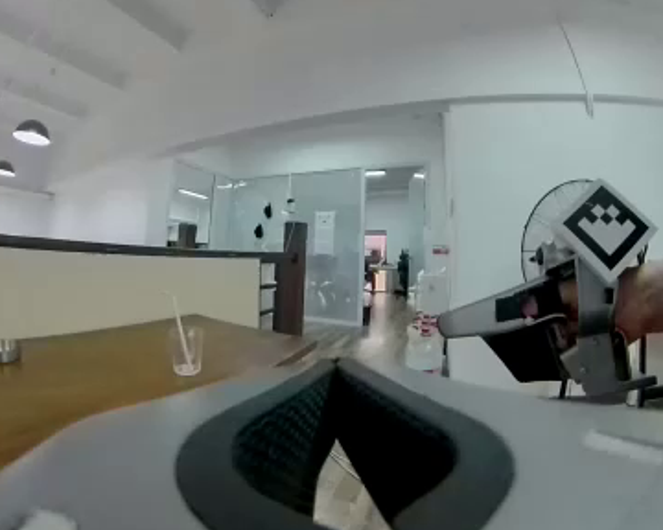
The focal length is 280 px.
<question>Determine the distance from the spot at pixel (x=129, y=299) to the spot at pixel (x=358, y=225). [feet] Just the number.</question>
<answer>11</answer>
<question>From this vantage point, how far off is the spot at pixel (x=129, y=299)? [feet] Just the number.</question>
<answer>3</answer>
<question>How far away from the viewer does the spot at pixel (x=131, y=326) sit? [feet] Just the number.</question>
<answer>3</answer>
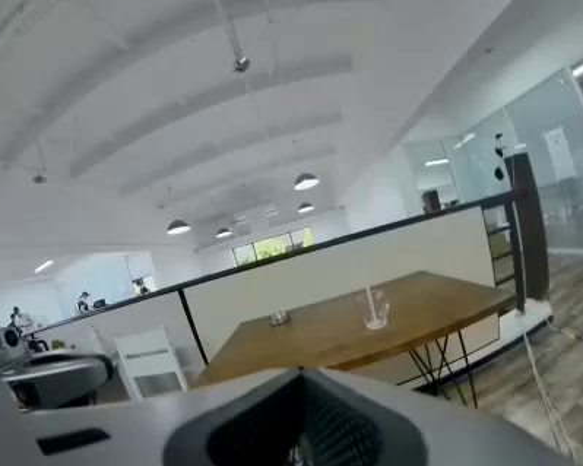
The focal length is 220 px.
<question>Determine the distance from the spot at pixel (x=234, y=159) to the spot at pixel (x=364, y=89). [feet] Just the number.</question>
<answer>10</answer>
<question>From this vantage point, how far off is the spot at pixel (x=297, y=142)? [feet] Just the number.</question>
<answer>16</answer>
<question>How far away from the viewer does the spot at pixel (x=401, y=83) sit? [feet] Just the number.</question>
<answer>7</answer>
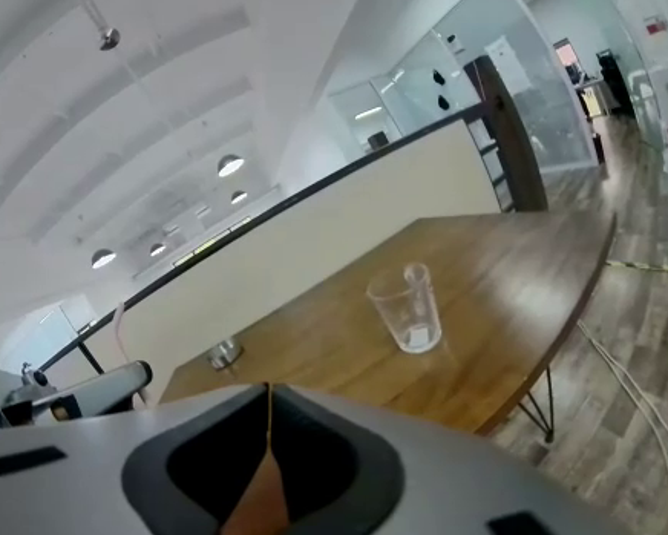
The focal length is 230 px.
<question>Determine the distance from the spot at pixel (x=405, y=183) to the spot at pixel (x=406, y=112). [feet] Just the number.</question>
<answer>13</answer>
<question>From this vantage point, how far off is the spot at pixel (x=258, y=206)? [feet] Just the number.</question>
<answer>19</answer>
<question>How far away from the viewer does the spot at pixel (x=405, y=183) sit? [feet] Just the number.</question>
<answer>3</answer>
